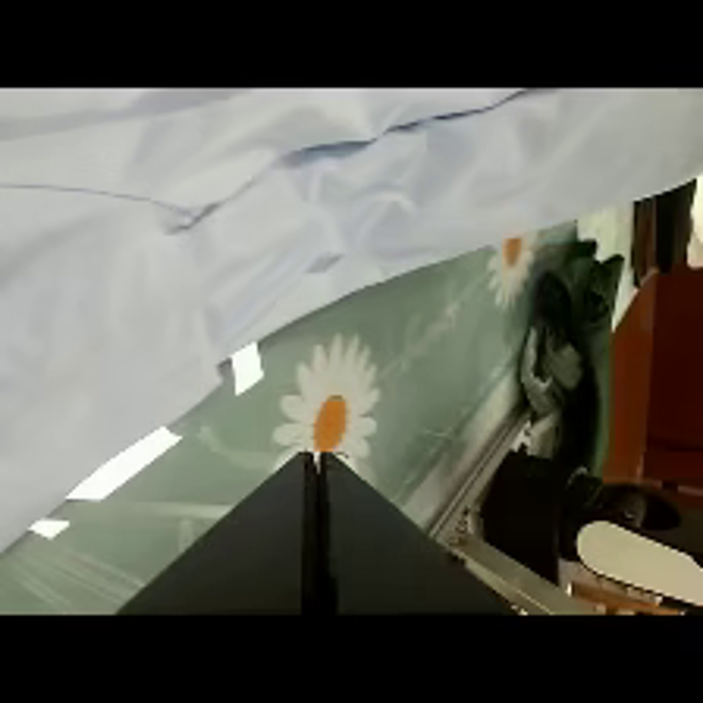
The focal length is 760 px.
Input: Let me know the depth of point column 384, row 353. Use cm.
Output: Approximately 53.3 cm.
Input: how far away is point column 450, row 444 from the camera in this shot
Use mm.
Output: Approximately 656 mm.
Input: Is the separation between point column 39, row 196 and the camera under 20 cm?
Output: No.
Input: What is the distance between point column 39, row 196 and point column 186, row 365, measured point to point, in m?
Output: Approximately 0.113 m.
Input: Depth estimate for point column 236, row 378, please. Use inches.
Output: Approximately 15.9 in.
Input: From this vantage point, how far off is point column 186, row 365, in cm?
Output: Approximately 37.0 cm.
